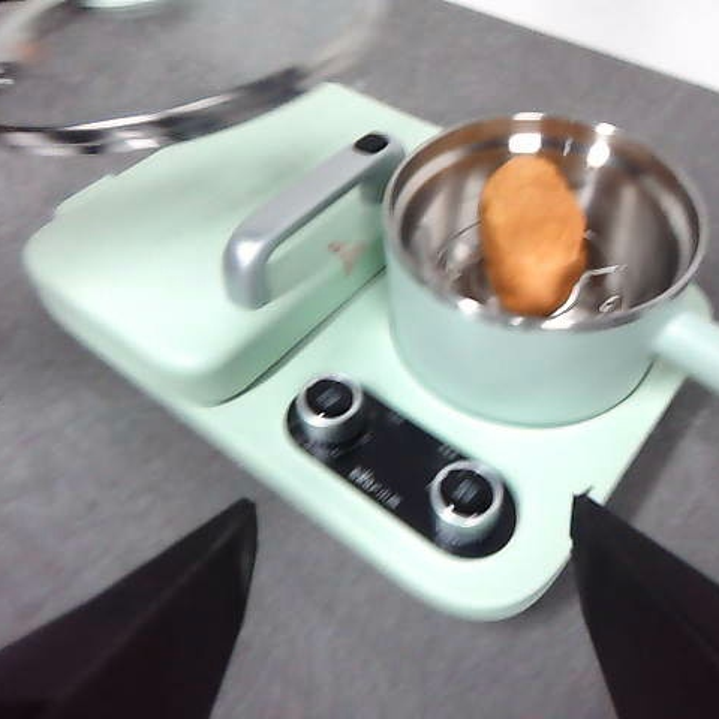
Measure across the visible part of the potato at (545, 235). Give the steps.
Actual size ≈ 5.1 cm
Edges: (481, 235), (583, 235)
Size in pixels = 583 − 481 = 102 px
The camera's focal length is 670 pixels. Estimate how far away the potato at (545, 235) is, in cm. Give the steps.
Distance from the camera = focal length × actual size / size in pixels = 670 × 5.1 / 102 = 33.5 cm
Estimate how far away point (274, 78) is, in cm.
30.5
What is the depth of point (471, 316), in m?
0.300
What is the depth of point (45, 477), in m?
0.403
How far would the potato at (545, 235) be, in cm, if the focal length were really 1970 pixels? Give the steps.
Distance from the camera = focal length × actual size / size in pixels = 1970 × 5.1 / 102 = 98.5 cm
